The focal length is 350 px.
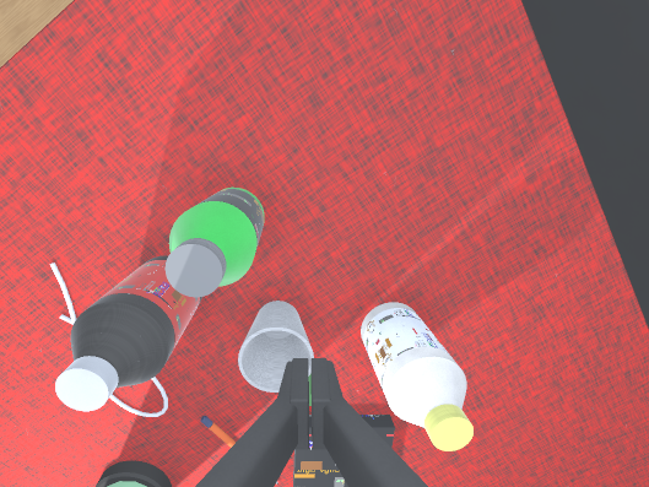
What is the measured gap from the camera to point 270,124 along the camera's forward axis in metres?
0.321

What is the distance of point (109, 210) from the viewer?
0.321 metres

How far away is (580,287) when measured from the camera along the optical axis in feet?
1.307

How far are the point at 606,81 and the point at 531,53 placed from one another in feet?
0.890

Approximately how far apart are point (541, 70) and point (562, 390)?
0.357 metres

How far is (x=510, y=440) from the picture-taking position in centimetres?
44.4

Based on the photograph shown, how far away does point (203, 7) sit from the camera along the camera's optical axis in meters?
0.294

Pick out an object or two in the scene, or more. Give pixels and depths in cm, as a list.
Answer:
- cup [272,346]: 35.5 cm
- bottle [124,336]: 21.5 cm

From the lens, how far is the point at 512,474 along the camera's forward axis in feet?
1.507

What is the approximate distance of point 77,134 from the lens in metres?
0.303

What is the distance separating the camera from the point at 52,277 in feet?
1.079

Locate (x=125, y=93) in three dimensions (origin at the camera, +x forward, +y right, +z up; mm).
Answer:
(300, -174, 127)

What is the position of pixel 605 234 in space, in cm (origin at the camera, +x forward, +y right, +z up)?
(38.6, 28.5, 0.5)
